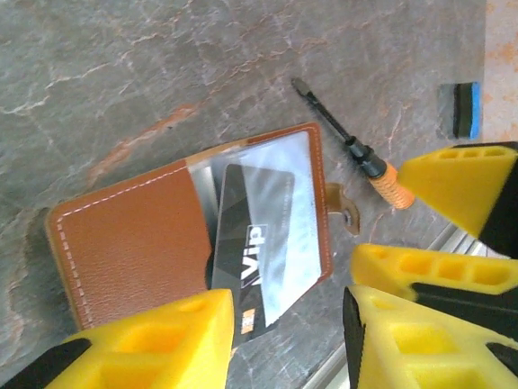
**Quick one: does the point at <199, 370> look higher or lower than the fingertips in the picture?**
Lower.

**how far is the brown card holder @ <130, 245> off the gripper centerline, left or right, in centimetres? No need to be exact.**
6 centimetres to the left.

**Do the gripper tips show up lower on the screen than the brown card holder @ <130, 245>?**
Yes.

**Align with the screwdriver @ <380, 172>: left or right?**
Right.

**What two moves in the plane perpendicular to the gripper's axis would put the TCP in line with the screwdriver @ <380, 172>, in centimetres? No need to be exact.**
7 centimetres to the right and 4 centimetres down.

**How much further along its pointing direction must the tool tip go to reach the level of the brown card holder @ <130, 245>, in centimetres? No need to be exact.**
3 centimetres.

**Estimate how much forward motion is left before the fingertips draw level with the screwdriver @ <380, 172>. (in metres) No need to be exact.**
0.17 metres.

